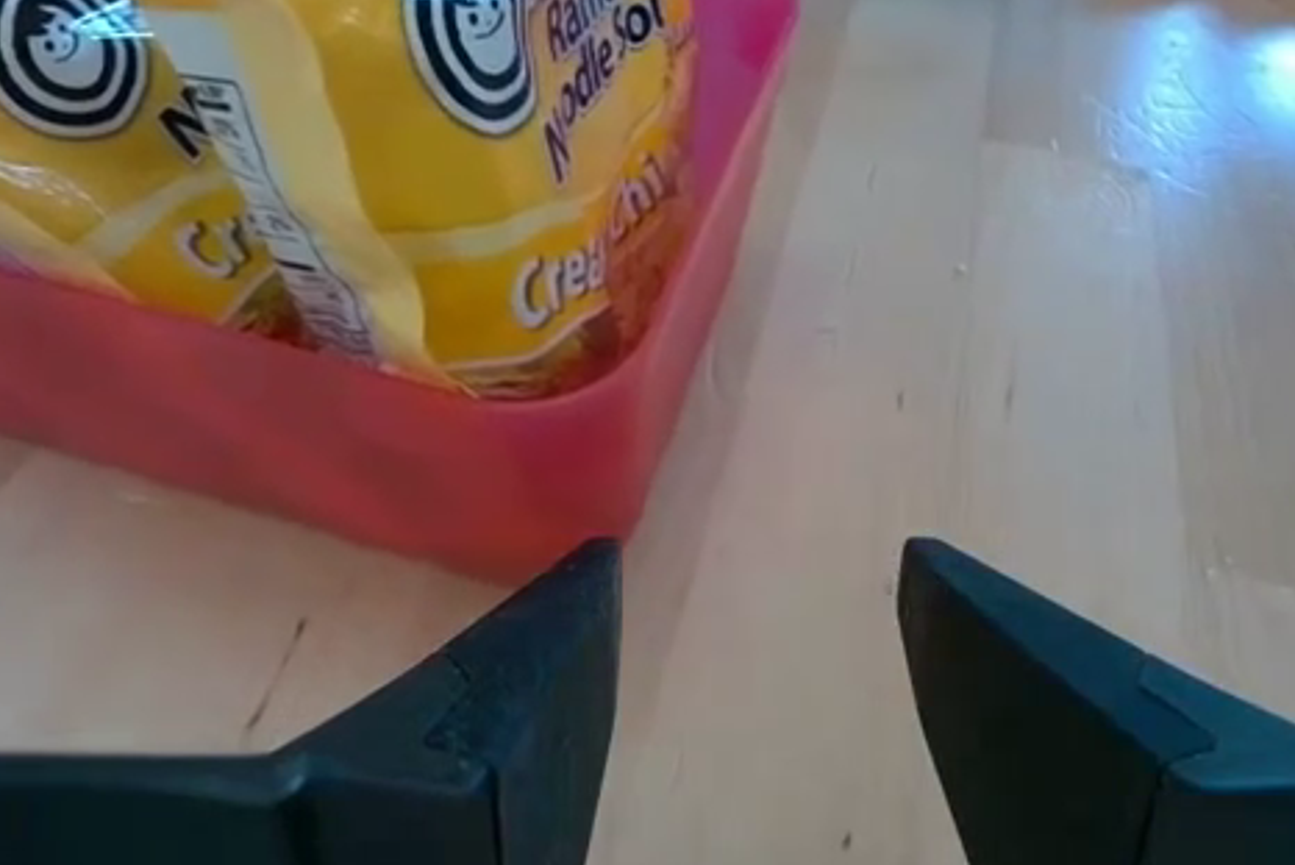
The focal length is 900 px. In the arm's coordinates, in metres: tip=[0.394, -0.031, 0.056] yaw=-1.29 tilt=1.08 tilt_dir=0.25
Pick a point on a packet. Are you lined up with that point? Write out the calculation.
Packet: pixel (429, 57)
Where the gripper would land, going straight down: (715, 758)
Gap right in the picture ≈ -0.040 m
Gap up in the picture ≈ 0.032 m
Picture right, in the arm's axes = (cos(yaw), sin(yaw)) = (cos(-1.29), sin(-1.29)) = (0.277, -0.961)
Picture up, in the arm's axes = (-sin(yaw), cos(yaw)) = (0.961, 0.277)
Move = gap right × picture right + gap up × picture up = -0.040 × (0.277, -0.961) + 0.032 × (0.961, 0.277) = (0.020, 0.047) m
Target = tip + move = (0.394, -0.031) + (0.020, 0.047) = (0.414, 0.016) m
Distance to move = √(0.020² + 0.047²) = 0.051 m
Lined up (within 0.02 m)? 0.051 ≥ 0.02, so no
